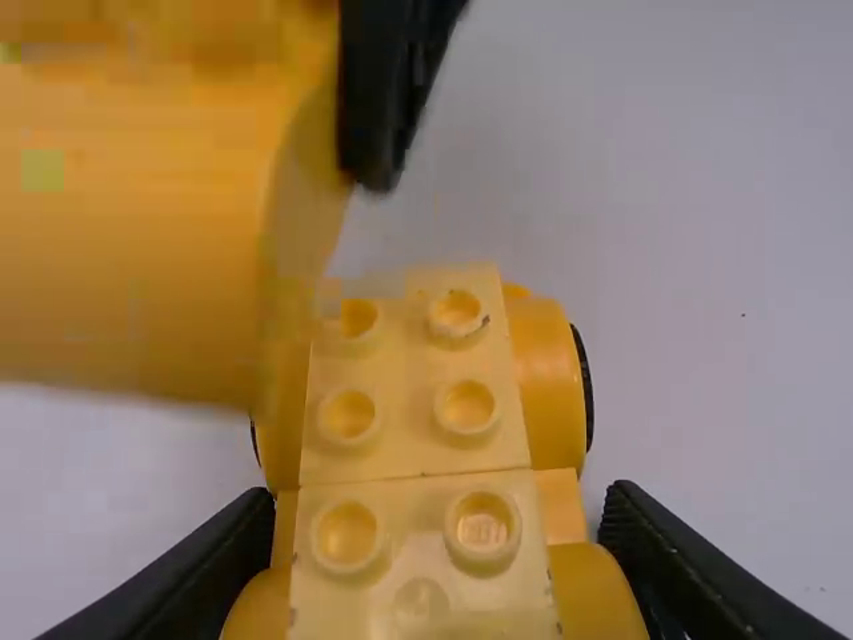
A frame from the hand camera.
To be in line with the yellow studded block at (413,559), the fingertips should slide 3mm left.
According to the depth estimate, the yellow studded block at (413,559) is 62mm from the camera.
